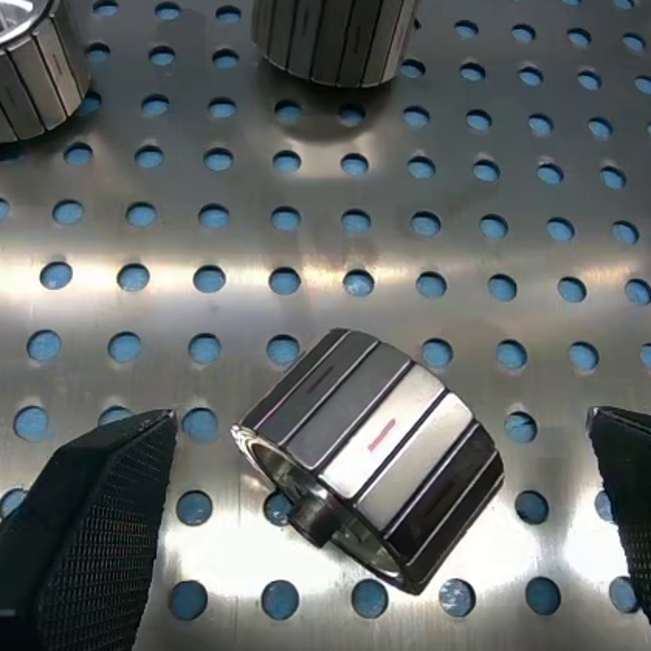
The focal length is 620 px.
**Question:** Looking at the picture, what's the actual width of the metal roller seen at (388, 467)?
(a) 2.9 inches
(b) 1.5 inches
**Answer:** (b)

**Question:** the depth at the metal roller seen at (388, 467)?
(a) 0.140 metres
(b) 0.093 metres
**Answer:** (b)

